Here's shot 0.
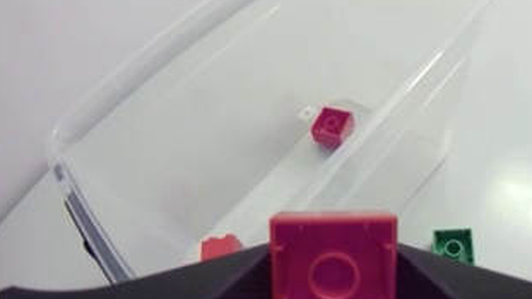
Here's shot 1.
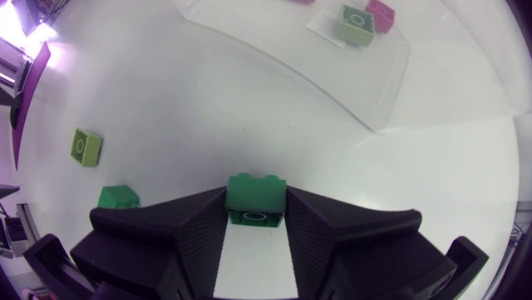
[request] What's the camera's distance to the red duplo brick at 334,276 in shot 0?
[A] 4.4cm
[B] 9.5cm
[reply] [B]
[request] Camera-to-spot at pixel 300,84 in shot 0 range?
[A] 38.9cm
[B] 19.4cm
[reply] [A]
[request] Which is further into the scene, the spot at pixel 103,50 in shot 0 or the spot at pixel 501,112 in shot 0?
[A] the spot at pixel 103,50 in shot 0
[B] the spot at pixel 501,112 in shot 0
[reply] [A]
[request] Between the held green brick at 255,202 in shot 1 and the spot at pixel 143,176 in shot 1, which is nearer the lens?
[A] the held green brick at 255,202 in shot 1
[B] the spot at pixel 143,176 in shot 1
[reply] [A]
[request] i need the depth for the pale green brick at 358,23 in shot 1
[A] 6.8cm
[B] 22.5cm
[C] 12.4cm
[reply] [C]
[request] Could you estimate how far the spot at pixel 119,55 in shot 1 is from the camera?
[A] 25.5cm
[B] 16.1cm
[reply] [B]
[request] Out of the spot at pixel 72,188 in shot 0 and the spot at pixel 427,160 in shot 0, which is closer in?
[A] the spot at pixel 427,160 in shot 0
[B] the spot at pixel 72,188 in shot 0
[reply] [B]
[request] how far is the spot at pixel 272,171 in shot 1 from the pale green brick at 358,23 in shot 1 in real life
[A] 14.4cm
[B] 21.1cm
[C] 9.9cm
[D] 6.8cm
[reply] [A]
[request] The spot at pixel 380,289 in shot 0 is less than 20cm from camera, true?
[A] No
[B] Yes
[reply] [B]
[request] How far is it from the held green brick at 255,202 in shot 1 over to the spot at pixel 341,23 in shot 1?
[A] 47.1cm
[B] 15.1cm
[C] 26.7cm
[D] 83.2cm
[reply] [B]
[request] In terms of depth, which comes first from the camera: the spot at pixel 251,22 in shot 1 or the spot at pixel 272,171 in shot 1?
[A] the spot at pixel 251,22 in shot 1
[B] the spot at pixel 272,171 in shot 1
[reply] [B]
